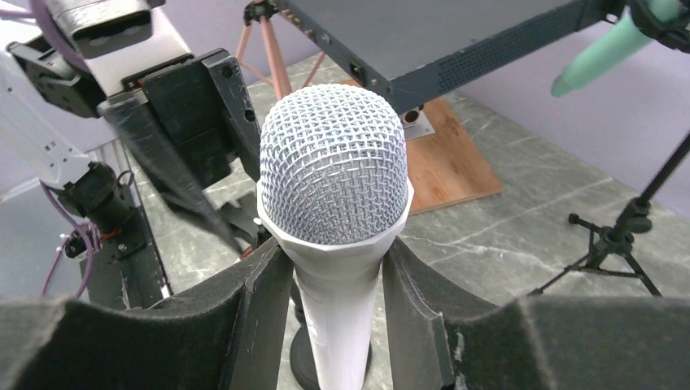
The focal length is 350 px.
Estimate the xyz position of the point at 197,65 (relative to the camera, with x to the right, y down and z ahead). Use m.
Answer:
(-0.100, -0.083, 0.227)

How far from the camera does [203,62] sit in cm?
22.9

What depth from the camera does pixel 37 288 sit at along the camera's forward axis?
2.011ft

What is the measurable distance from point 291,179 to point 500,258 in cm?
51.2

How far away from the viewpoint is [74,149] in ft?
1.806

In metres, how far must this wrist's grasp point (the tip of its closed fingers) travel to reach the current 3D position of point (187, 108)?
0.156

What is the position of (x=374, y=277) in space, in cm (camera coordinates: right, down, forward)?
(0.8, 3.1, 12.8)

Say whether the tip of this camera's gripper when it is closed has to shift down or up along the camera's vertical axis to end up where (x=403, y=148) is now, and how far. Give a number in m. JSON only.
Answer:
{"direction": "up", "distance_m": 0.031}

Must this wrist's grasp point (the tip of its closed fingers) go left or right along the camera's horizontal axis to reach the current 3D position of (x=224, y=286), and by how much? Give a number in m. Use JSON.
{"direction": "left", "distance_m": 0.025}

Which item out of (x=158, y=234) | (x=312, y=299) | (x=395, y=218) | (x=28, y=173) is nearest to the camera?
(x=395, y=218)

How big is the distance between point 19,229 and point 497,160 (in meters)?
0.966

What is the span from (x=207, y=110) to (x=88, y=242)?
1.872 ft

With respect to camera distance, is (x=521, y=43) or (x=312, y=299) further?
(x=521, y=43)

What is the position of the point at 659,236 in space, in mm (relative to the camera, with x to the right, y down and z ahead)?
(458, 65, 519)

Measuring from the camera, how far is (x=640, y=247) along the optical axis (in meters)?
0.512

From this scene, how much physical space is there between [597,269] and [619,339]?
0.552m

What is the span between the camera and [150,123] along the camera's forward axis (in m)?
0.218

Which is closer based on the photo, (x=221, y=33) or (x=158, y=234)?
(x=158, y=234)

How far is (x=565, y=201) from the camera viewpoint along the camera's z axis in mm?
582

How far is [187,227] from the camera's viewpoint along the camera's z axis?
662mm

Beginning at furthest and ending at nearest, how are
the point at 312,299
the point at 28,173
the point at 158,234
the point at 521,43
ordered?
1. the point at 28,173
2. the point at 158,234
3. the point at 521,43
4. the point at 312,299

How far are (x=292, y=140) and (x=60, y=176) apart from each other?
625 mm

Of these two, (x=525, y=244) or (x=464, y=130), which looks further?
(x=464, y=130)

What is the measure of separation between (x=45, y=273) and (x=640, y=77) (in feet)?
3.358

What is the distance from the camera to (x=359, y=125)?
91 millimetres

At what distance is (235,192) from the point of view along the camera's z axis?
700 millimetres

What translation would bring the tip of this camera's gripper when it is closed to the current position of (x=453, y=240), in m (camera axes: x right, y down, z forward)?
(0.169, 0.057, 0.414)
